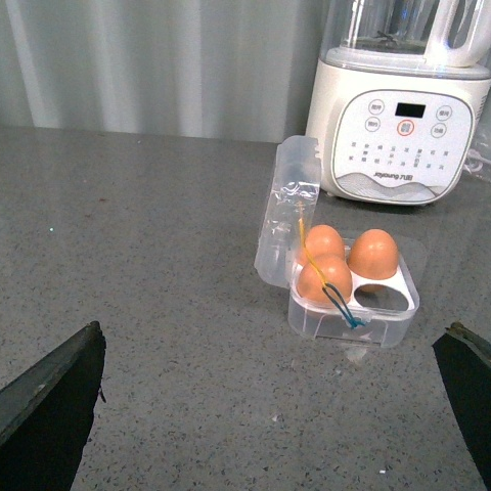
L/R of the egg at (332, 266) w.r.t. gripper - Right.
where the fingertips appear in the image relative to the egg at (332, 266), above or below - Below.
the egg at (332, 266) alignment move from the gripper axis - Right by 0.068 m, then down by 0.098 m.
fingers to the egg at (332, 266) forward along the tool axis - 0.189 m.
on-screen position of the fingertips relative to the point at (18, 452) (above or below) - Above.
